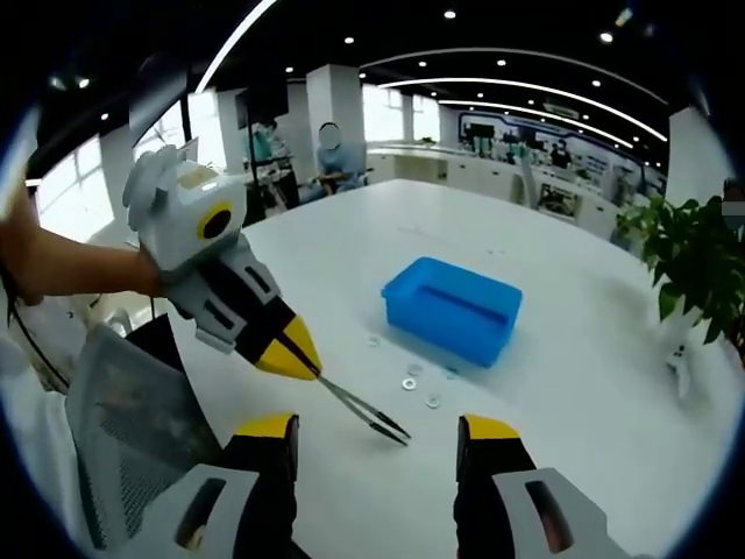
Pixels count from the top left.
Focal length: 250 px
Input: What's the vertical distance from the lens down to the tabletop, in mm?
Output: 237 mm.
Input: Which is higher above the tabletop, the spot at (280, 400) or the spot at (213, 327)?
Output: The spot at (213, 327).
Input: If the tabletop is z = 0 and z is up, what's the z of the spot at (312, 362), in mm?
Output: 91 mm.
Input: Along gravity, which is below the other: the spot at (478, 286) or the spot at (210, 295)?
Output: The spot at (478, 286).
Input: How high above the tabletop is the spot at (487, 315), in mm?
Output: 0 mm.
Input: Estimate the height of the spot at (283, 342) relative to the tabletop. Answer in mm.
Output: 109 mm.
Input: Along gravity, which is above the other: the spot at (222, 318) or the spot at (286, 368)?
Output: The spot at (222, 318).
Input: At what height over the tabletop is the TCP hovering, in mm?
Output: 111 mm.
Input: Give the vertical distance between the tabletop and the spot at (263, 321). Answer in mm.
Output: 124 mm.
